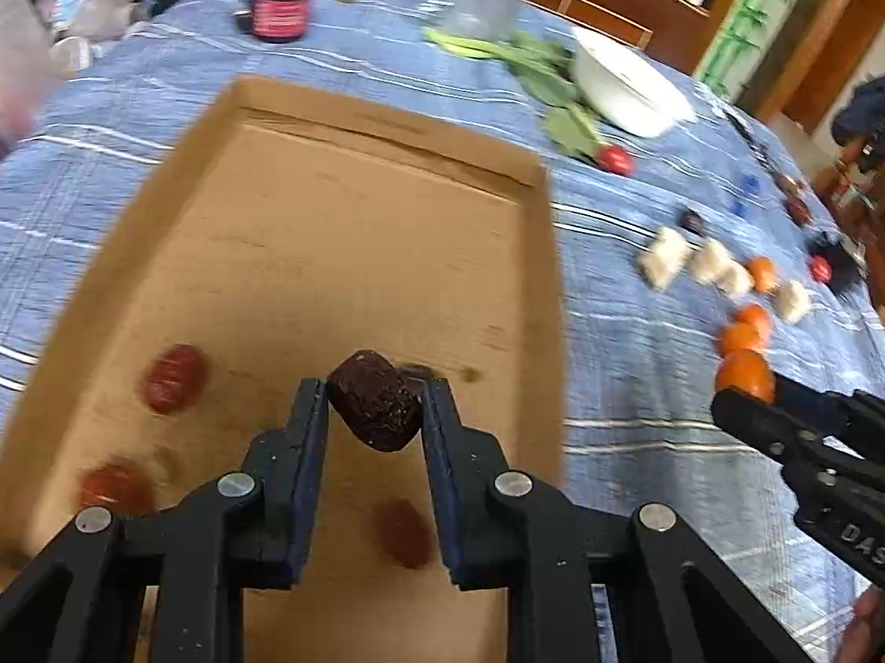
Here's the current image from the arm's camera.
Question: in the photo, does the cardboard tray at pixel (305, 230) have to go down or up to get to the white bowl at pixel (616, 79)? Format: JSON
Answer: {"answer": "up"}

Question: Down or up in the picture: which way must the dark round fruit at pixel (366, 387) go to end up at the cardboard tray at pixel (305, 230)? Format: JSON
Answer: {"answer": "up"}

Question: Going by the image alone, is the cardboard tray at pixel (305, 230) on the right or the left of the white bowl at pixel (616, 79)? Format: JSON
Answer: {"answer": "left"}

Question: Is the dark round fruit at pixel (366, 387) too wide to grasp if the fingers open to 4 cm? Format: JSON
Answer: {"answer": false}

